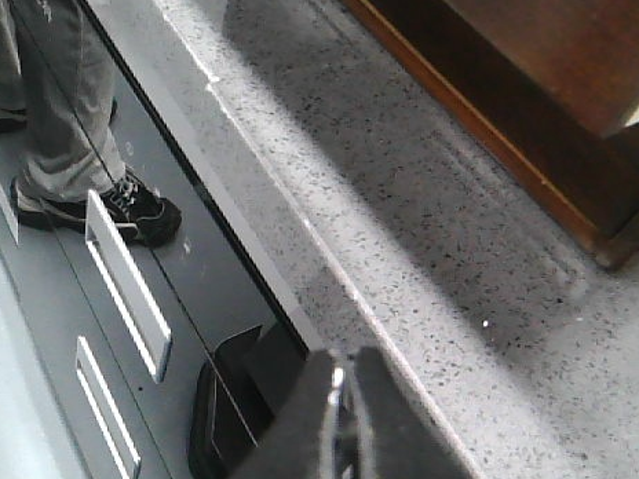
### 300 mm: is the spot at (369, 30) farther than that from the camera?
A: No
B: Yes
B

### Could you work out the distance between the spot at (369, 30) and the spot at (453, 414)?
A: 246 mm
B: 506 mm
A

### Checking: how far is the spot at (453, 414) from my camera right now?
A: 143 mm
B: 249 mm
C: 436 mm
B

